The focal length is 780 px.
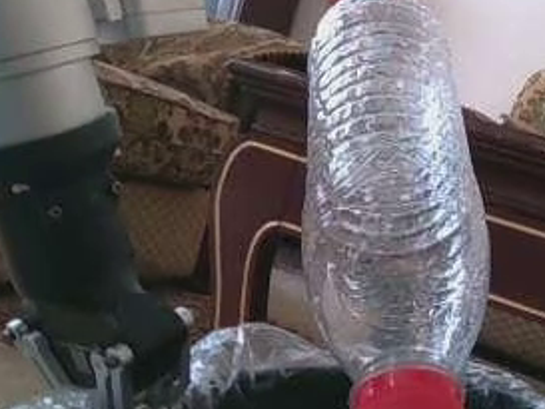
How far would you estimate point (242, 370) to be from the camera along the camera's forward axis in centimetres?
37.7

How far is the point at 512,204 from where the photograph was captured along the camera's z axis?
0.914m

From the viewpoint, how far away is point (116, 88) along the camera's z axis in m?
1.434

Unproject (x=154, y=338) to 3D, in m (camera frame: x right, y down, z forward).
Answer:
(-0.046, 0.054, 0.317)

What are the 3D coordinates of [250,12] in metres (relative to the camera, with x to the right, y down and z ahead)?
(-0.080, -0.771, 3.271)

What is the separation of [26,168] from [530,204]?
0.724 meters

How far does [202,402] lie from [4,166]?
0.452ft

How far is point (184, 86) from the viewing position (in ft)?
6.120

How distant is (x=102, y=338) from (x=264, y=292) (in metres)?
0.803

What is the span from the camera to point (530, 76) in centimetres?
302.2

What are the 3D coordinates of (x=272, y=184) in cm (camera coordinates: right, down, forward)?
(0.2, -2.6, 108.4)

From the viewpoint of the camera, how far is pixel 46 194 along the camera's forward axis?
302 millimetres

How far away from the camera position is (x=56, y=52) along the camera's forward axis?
29.4 centimetres

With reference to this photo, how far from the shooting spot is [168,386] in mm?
327

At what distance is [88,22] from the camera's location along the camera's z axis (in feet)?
1.008
